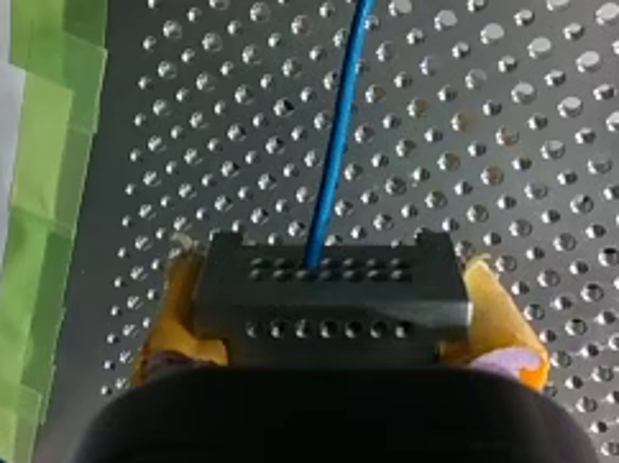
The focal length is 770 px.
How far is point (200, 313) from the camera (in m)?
0.120
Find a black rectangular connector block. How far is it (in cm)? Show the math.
Pixel: (364, 310)
Edges: (195, 300), (466, 300)
Apparent size = 466 - 195 = 271 px
Real size: about 4.2 cm
Depth = focal length * real size / apparent size = 770 * 4.2 / 271 = 11.9 cm
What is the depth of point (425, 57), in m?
0.331
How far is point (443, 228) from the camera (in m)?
0.361
